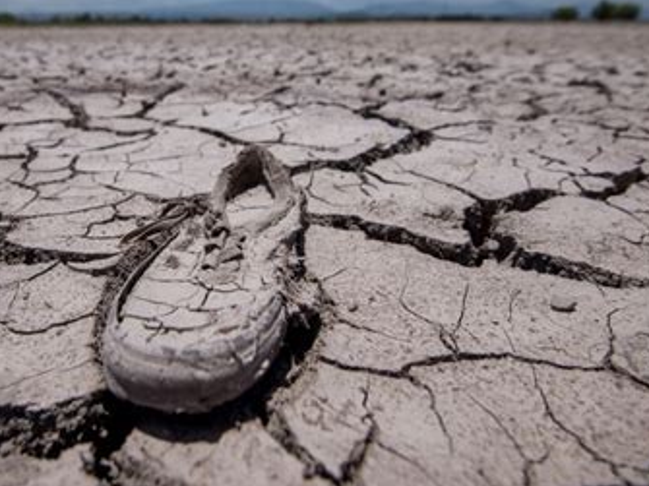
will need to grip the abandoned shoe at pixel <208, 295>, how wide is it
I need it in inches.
That'd be about 4.3 inches.
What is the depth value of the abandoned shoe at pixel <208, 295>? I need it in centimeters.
That's 43.2 centimeters.
